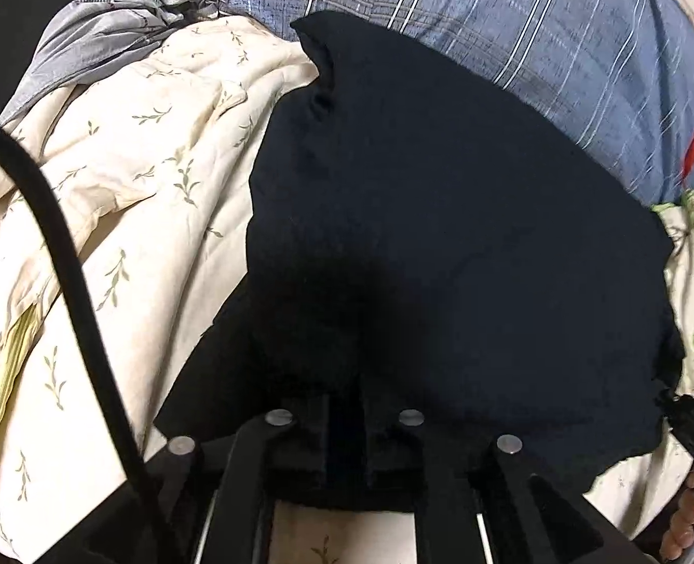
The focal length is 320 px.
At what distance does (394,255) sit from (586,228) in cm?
15.3

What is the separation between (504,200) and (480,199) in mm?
18

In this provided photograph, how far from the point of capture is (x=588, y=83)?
0.965 ft

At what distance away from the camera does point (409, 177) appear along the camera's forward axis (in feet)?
0.502

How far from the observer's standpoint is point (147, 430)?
10.6 centimetres

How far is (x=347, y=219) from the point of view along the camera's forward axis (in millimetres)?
138

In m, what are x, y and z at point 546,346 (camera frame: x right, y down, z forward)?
(0.100, 0.033, 0.137)

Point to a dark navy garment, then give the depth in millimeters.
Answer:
(430, 215), 148 millimeters

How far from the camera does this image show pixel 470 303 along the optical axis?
13.7cm

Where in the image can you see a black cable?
(51, 215)

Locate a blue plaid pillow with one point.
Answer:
[477,2]

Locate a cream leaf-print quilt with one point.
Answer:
(130,195)

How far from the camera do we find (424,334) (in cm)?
12.8

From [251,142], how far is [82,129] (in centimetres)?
13.4

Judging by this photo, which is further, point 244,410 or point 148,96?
point 148,96

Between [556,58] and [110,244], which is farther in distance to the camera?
[556,58]

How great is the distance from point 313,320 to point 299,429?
0.051 meters

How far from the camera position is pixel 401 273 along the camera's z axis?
0.443ft

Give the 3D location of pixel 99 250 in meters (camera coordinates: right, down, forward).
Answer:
(-0.123, -0.015, 0.125)

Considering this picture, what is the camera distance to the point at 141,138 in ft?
0.547

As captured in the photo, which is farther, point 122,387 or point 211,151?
point 211,151
